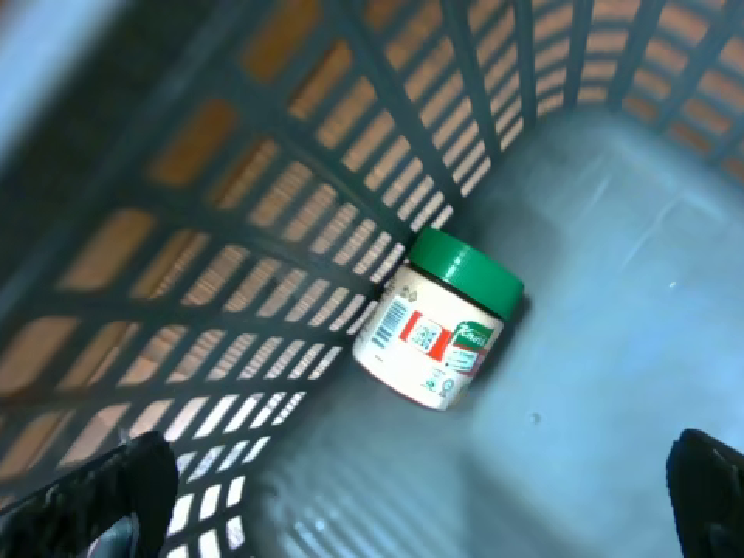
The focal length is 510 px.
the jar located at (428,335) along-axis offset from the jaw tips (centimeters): 14.2
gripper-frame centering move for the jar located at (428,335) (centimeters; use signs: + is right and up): [0.2, -6.3]
